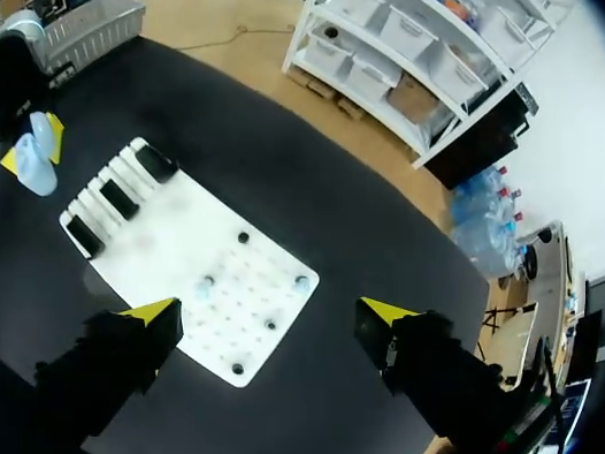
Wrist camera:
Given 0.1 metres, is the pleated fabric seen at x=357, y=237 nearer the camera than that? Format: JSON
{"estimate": null}
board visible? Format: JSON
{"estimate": true}
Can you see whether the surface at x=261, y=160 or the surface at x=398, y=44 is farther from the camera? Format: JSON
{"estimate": "surface at x=398, y=44"}
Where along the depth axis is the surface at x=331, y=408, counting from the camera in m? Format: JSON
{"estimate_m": 0.24}
